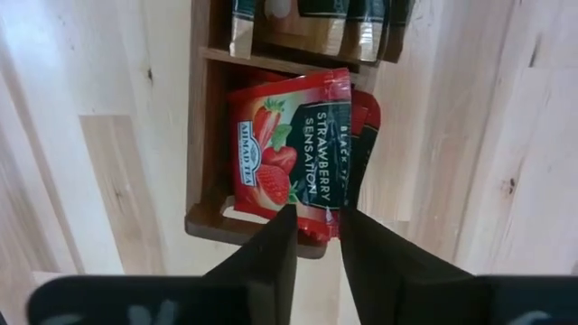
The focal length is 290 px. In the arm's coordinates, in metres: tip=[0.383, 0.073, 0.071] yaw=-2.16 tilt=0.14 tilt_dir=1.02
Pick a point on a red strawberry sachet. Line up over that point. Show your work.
Red strawberry sachet: at (290, 113)
Going straight down, the gripper lands at: (319, 204)
Error right in the image ≈ -0.014 m
Error up in the image ≈ 0.033 m
Image right, in the arm's axes = (cos(yaw), sin(yaw)) = (cos(-2.16), sin(-2.16)) = (-0.556, -0.831)
Image up, in the arm's axes = (-sin(yaw), cos(yaw)) = (0.831, -0.556)
Move = error right × image right + error up × image up = -0.014 × (-0.556, -0.831) + 0.033 × (0.831, -0.556) = (0.035, -0.007) m
Target = tip + move = (0.383, 0.073) + (0.035, -0.007) = (0.418, 0.066) m
Length of the move = √(0.035² + (-0.007)²) = 0.036 m
Lined up before the move (within 0.02 m)? 0.036 ≥ 0.02, so no
